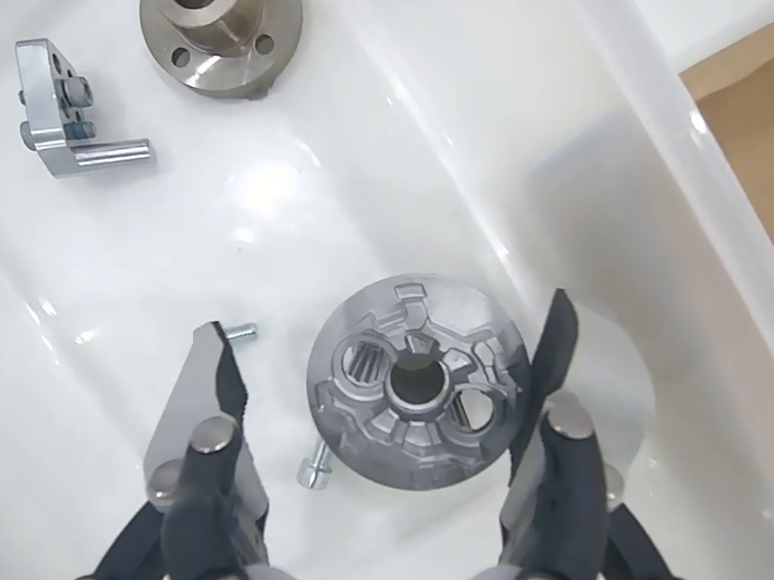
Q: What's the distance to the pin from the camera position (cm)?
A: about 15.1cm
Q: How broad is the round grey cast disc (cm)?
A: about 5.6cm
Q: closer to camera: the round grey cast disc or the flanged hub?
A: the round grey cast disc
